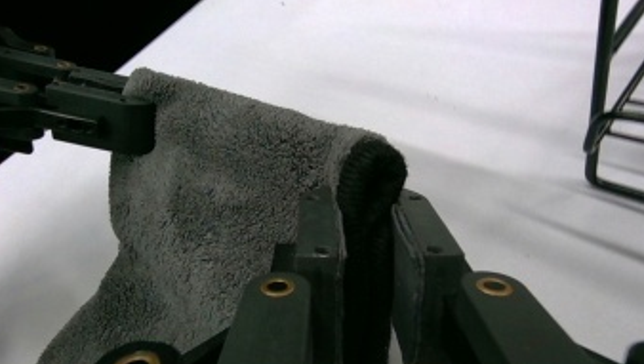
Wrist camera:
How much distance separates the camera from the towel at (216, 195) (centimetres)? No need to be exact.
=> The towel at (216, 195) sits 16 centimetres from the camera.
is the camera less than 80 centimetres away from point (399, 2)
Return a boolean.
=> true
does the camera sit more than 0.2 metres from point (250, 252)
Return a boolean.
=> false
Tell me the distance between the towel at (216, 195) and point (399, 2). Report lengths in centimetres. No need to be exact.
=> The real-world distance between the towel at (216, 195) and point (399, 2) is approximately 26 centimetres.
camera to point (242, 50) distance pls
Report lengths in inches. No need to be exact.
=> Measured from the camera, point (242, 50) is 15 inches away.
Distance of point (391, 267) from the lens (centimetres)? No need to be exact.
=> Point (391, 267) appears at a camera distance of 10 centimetres.
